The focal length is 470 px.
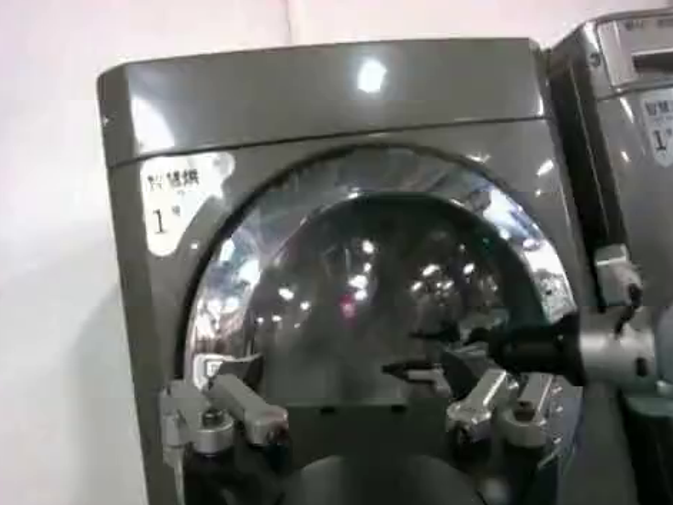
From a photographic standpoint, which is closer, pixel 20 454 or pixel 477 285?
pixel 477 285

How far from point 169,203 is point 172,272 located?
0.281ft

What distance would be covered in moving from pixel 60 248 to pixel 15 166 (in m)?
0.248

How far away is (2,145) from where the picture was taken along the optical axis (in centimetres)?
121.8

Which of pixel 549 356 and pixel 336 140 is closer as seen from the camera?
pixel 549 356

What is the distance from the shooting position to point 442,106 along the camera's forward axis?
67.3 cm

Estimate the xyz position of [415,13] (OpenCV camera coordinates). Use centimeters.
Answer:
(24.8, -75.2, 147.7)

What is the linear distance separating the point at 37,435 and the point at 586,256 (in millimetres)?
1275

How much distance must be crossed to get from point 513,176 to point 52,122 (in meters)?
1.194

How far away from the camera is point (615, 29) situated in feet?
2.383

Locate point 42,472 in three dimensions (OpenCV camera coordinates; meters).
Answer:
(-0.719, 0.537, 1.138)

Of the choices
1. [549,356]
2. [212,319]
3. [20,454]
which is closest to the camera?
[549,356]

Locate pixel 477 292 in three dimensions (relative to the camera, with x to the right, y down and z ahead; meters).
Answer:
(0.198, 0.056, 0.662)

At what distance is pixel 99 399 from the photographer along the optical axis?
118.5 cm

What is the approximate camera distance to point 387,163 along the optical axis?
2.057 ft

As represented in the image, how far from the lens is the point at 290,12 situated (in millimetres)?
1405

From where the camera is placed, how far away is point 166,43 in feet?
4.376

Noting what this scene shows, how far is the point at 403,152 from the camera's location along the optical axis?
632mm

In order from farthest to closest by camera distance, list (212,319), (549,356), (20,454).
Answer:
(20,454), (212,319), (549,356)

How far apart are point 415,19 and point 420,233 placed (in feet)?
3.601

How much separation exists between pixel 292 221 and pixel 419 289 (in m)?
0.200

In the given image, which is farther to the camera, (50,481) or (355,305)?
(50,481)

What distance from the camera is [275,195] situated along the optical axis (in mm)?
603
